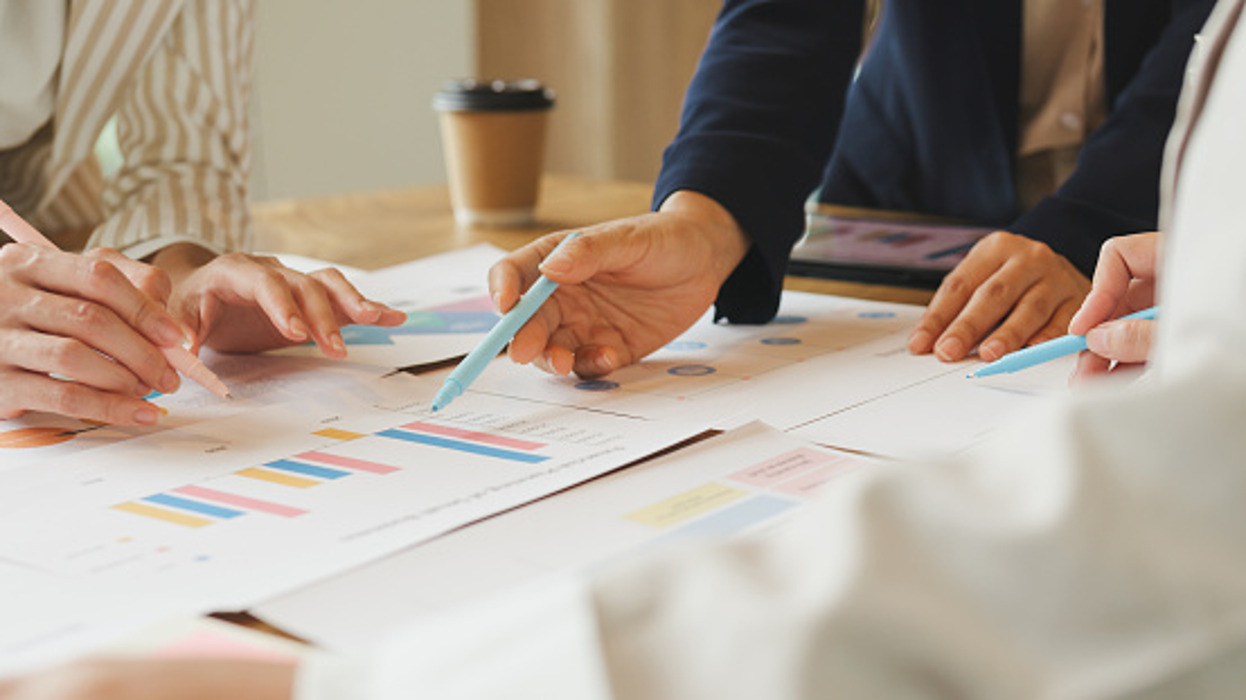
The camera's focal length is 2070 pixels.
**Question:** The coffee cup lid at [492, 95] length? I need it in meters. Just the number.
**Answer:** 0.09

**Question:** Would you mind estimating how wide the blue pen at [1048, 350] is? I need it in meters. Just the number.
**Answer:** 0.01

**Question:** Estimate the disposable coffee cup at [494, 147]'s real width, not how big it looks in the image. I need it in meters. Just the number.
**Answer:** 0.08

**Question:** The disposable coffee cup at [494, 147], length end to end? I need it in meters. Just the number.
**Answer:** 0.11

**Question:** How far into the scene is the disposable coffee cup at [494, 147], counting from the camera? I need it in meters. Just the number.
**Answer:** 1.60

